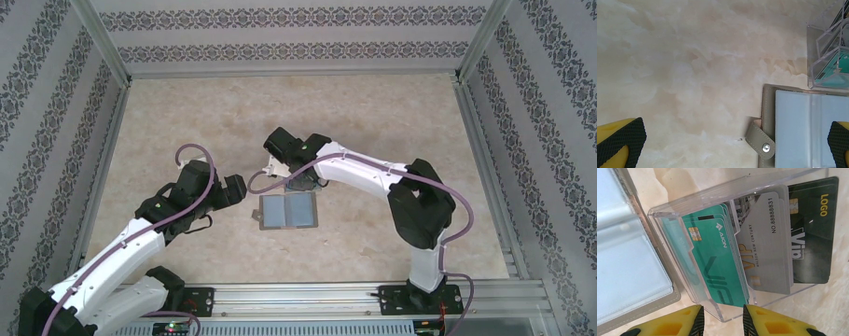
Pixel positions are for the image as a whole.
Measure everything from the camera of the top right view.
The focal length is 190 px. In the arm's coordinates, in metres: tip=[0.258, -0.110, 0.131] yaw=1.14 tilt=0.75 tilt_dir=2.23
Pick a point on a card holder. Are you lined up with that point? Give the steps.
Card holder: at (810, 131)
Going straight down, the gripper lands at: (692, 112)
Gap right in the image ≈ 0.151 m
Gap up in the image ≈ -0.026 m
Image right, in the arm's axes = (cos(yaw), sin(yaw)) = (cos(1.14), sin(1.14)) = (0.418, 0.909)
Image up, in the arm's axes = (-sin(yaw), cos(yaw)) = (-0.909, 0.418)
Move = gap right × image right + gap up × image up = 0.151 × (0.418, 0.909) + (-0.026) × (-0.909, 0.418) = (0.087, 0.126) m
New position = tip + move = (0.258, -0.110) + (0.087, 0.126) = (0.345, 0.016) m
Length of the move = √(0.087² + 0.126²) = 0.153 m
Lined up (within 0.02 m)? 0.153 ≥ 0.02, so no
